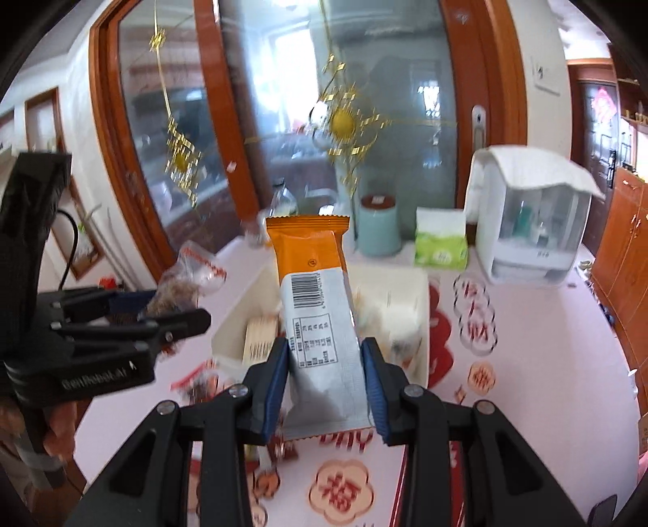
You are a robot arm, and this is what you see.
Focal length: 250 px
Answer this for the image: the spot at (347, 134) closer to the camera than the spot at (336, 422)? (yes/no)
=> no
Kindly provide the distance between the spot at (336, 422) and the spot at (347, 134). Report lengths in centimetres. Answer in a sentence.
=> The straight-line distance between the spot at (336, 422) and the spot at (347, 134) is 62.6 cm.
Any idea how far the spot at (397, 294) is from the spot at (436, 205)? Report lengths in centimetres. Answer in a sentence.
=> The estimated distance from the spot at (436, 205) to the spot at (397, 294) is 32.5 cm.
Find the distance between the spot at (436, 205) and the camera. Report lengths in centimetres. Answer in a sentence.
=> The spot at (436, 205) is at a depth of 60.4 cm.
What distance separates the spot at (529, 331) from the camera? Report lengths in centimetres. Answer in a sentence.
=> The spot at (529, 331) appears at a camera distance of 34.4 cm.
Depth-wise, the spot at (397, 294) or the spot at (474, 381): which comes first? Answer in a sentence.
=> Of the spot at (397, 294) and the spot at (474, 381), the one in front from the camera's view is the spot at (474, 381).
